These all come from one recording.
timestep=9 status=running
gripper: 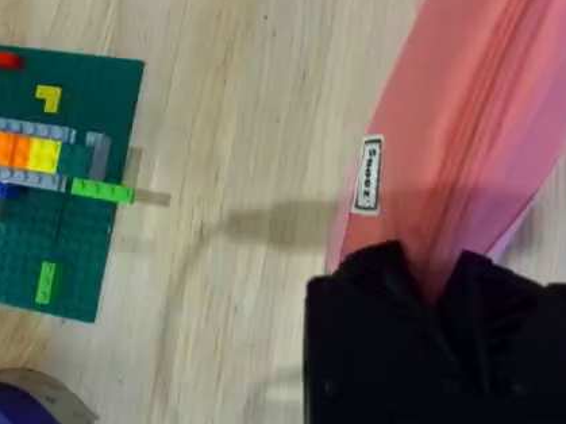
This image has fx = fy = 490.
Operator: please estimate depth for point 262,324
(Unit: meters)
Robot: 0.275 meters
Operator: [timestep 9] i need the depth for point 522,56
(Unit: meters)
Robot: 0.173 meters
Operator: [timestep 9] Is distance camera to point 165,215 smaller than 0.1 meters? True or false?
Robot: false
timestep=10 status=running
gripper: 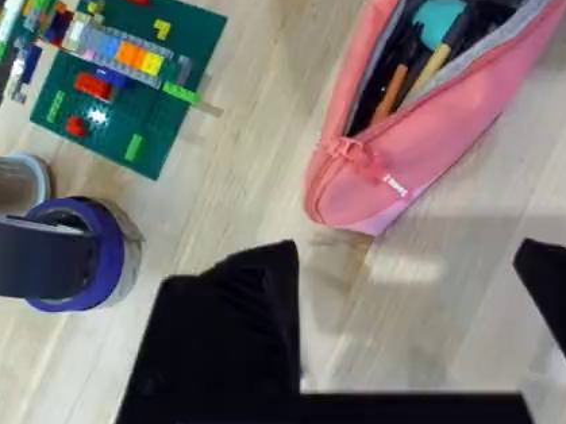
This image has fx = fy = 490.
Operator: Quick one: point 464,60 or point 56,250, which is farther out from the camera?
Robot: point 56,250
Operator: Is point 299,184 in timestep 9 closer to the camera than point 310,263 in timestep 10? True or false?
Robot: true
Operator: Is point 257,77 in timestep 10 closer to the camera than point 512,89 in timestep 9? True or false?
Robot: false
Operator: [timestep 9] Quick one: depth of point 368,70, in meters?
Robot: 0.276 meters
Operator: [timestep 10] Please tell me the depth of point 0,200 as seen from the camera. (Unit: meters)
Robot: 0.440 meters
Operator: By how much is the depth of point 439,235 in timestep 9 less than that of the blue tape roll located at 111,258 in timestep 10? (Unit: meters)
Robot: 0.234 meters
